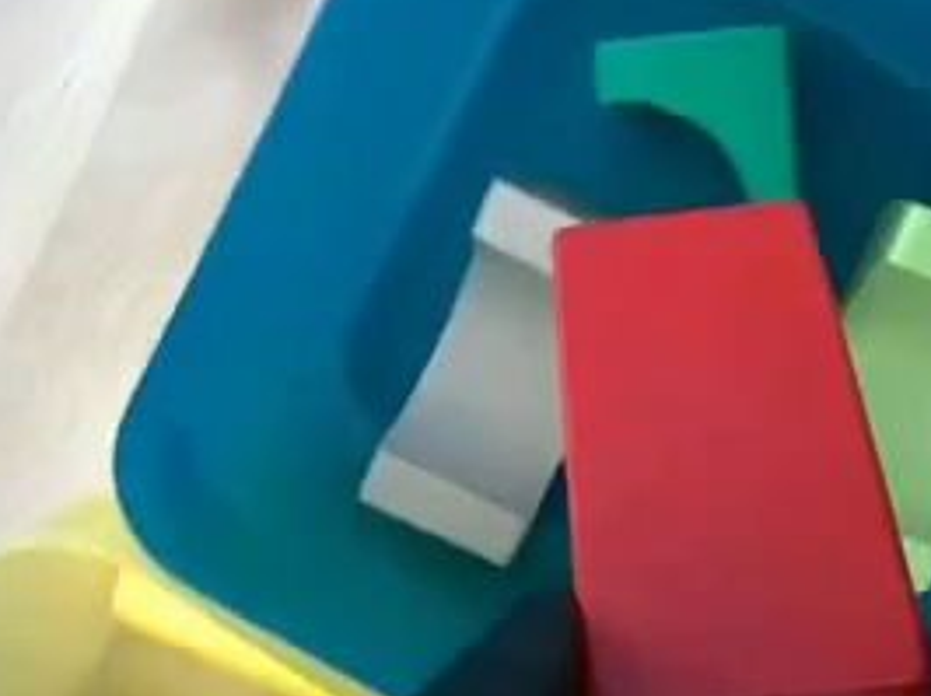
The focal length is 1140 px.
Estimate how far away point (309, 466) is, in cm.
20.8
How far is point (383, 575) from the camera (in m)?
0.194
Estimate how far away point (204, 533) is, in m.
0.173
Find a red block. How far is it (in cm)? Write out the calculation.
Position in the image: (740, 564)
Opposite edges: (572, 532), (885, 496)
Size in pixels = √((885 - 572)² + (532 - 496)²) = 315 px
True size ≈ 2.9 cm
Distance from the camera = focal length × true size / size in pixels = 1140 × 2.9 / 315 = 10.5 cm
